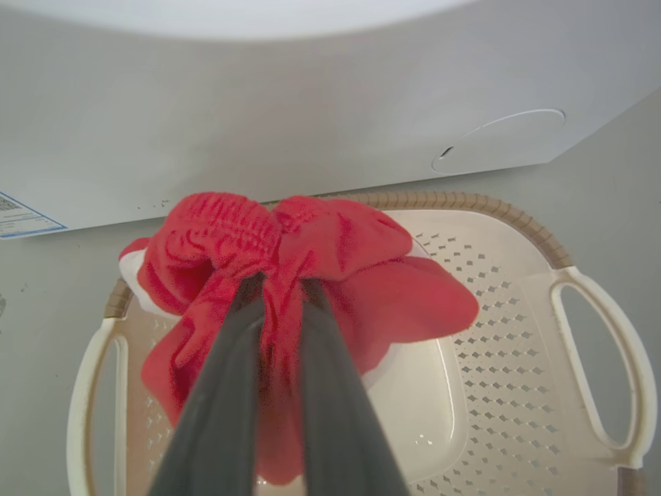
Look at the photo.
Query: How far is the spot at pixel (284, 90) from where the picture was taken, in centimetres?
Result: Around 19.9 cm.
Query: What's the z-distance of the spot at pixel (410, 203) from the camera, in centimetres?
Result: 23.7 cm, roughly.
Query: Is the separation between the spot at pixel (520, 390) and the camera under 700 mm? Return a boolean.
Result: True
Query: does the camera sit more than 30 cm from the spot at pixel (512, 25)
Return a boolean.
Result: False
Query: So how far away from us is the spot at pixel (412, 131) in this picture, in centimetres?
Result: Looks like 27.9 cm.
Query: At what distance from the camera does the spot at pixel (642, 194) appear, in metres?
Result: It's roughly 0.456 m from the lens.
